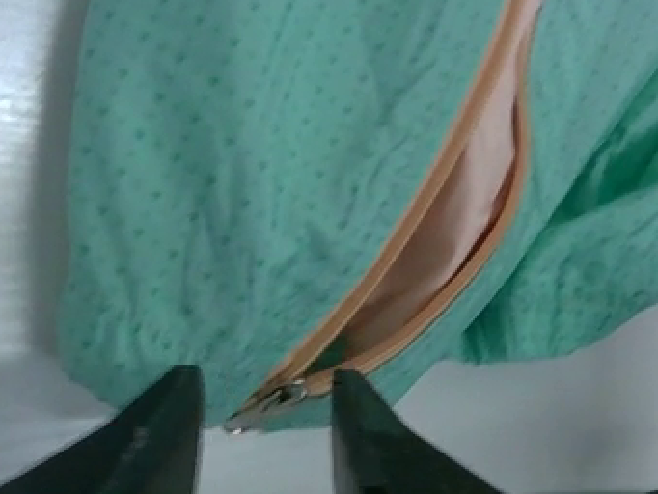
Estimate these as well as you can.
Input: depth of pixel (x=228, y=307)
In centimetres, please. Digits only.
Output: 18.3
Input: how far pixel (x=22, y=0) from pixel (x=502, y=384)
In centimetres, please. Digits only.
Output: 20.6
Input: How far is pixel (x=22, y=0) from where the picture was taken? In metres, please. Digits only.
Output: 0.174
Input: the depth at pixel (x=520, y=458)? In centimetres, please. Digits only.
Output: 30.0
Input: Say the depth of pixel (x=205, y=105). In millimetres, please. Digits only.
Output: 183
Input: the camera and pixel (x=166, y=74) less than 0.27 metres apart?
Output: Yes
